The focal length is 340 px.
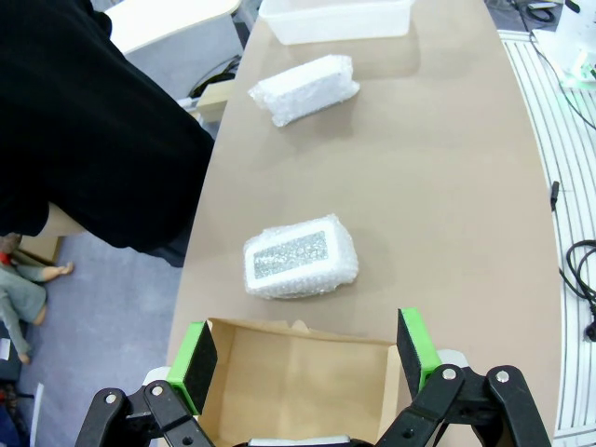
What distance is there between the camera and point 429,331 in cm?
41.7

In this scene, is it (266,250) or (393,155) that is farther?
(393,155)

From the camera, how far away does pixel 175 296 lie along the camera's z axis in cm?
166.1

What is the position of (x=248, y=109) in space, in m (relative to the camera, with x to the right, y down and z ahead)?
(-0.109, -0.243, 0.654)

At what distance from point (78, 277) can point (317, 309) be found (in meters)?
2.118

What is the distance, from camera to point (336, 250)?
0.418 metres

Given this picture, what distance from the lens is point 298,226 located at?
457 millimetres

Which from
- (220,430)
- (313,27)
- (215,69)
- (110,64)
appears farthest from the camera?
(215,69)

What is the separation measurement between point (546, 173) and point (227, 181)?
25.24 inches

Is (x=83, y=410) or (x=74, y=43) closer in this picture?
(x=74, y=43)

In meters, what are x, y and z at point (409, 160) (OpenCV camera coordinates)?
(0.171, -0.109, 0.515)

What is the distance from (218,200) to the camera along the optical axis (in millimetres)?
588

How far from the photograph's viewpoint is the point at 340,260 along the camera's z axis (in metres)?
0.413

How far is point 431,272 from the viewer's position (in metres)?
0.445

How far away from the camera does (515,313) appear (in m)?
0.389

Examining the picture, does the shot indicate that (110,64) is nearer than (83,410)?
Yes

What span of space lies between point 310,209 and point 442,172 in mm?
217

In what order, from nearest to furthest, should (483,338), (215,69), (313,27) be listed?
(483,338)
(313,27)
(215,69)

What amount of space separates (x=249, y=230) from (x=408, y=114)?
33.9 centimetres

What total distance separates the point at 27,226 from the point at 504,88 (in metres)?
0.929

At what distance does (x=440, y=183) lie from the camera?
0.487 m

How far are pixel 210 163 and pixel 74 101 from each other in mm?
287

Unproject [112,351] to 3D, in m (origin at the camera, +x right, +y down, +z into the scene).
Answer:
(-1.088, 0.702, 1.642)
